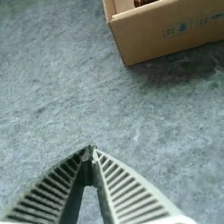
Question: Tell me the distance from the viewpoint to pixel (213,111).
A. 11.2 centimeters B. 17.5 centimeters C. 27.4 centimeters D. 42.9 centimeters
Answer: B

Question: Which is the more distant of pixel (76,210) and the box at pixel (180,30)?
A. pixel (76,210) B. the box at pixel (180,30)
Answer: B

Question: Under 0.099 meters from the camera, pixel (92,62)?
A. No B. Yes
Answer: A

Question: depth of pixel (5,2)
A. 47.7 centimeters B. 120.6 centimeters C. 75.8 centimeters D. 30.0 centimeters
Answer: D

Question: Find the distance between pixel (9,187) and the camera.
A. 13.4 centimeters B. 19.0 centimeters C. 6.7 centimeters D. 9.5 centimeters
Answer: B

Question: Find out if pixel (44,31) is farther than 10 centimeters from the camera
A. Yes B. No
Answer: A

